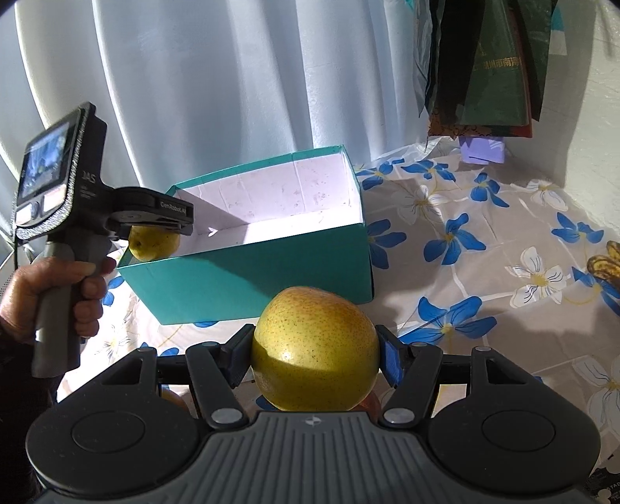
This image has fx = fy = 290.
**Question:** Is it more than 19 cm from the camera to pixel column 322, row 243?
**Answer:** yes

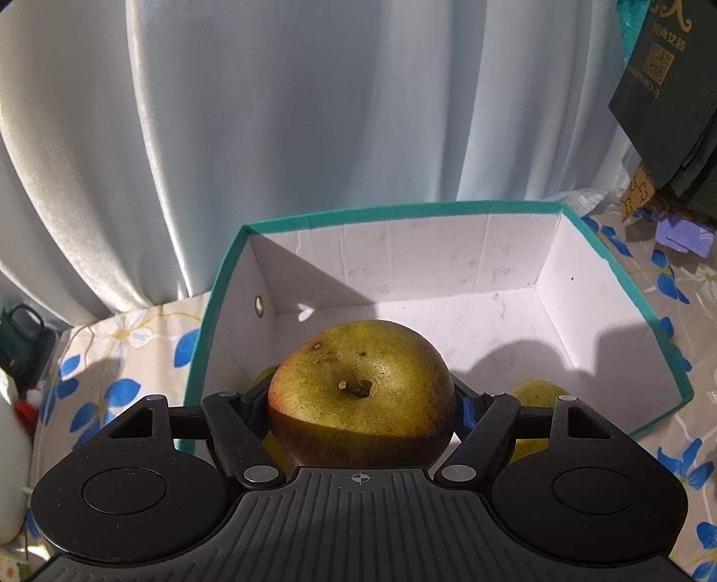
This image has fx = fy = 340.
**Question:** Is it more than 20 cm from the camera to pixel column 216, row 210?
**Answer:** yes

